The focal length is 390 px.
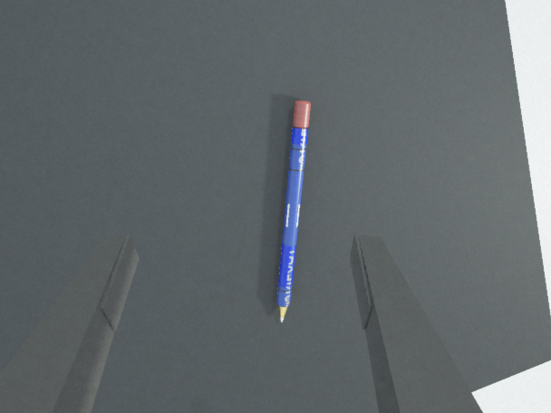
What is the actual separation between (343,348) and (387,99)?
0.180 m

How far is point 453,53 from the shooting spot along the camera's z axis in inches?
8.81

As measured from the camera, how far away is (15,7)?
189 mm

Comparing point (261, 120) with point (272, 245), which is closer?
point (261, 120)

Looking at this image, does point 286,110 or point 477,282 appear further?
point 477,282

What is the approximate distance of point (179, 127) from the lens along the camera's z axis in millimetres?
219

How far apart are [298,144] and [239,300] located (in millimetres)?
114

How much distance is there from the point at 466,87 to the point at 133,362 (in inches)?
11.04

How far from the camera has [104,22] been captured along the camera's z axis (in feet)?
0.643

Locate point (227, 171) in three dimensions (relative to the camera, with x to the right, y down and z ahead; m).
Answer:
(-0.028, -0.021, 0.232)

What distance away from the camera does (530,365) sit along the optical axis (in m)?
0.322

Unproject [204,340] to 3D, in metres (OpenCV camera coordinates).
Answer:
(-0.050, 0.094, 0.273)

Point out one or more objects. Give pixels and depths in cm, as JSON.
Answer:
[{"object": "pen", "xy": [293, 203], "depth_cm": 23.4}]

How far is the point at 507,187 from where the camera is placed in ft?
0.851

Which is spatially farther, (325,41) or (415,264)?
(415,264)

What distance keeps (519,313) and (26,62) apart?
36.6 cm

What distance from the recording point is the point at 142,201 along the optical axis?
0.759 ft

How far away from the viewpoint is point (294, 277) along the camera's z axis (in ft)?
0.864
